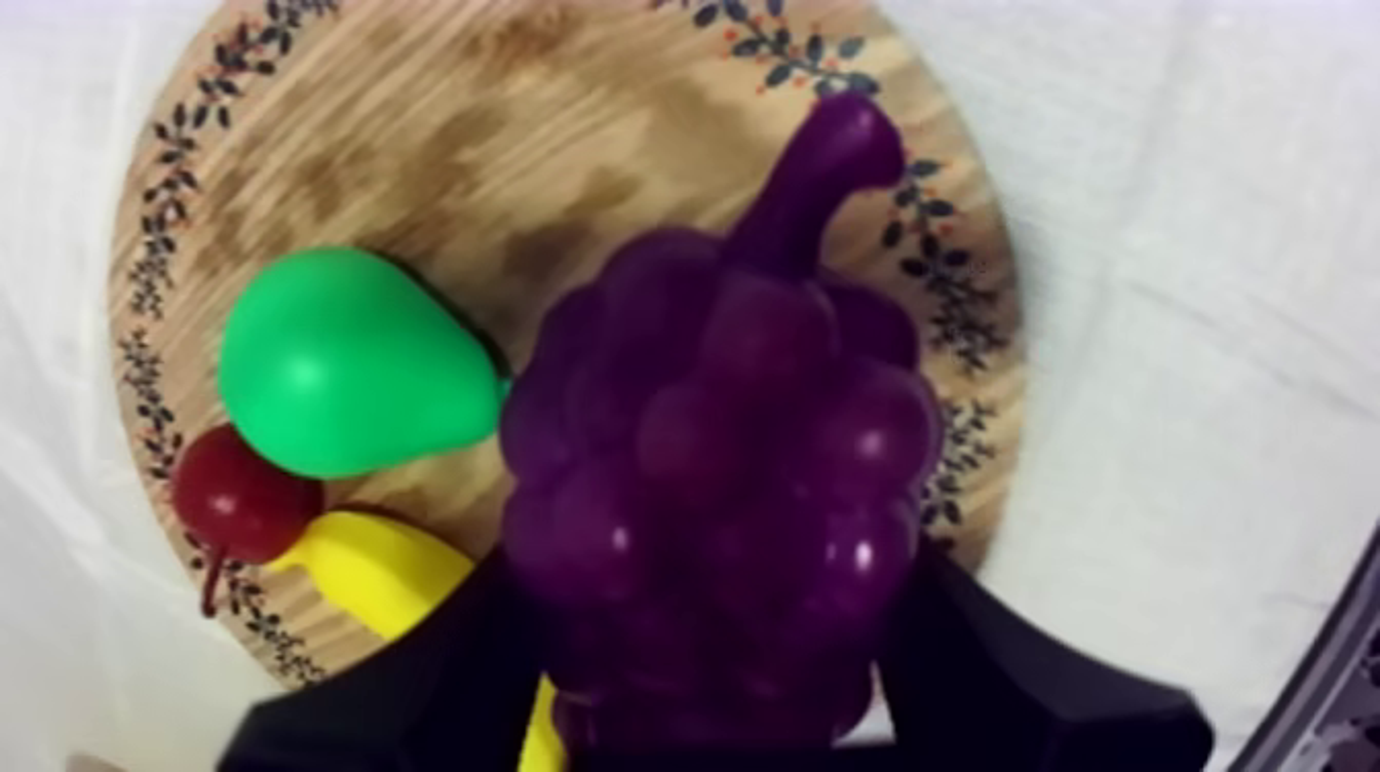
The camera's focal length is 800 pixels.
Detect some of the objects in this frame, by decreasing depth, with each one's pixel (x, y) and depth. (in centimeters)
yellow toy banana: [389, 573], 23.4 cm
red toy cherry: [241, 506], 22.5 cm
round wooden board: [500, 150], 22.5 cm
green toy pear: [335, 362], 19.0 cm

